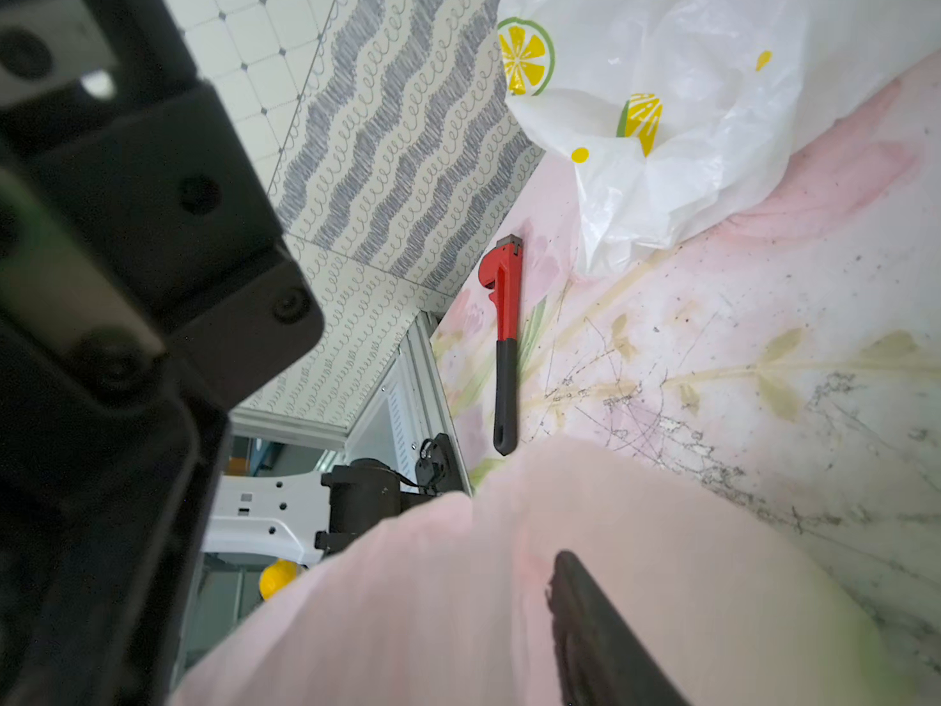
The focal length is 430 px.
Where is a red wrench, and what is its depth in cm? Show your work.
Location: (505, 331)
Opposite edges: (496, 449), (501, 239)
Apparent size = √((501 - 496)² + (449 - 239)²) = 210 px
Actual size ≈ 21.7 cm
Depth = focal length × actual size / apparent size = 430 × 21.7 / 210 = 44.4 cm
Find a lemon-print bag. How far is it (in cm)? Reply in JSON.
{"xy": [665, 92], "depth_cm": 30.3}
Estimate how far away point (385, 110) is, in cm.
48.0
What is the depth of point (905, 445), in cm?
19.7
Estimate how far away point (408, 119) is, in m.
0.49
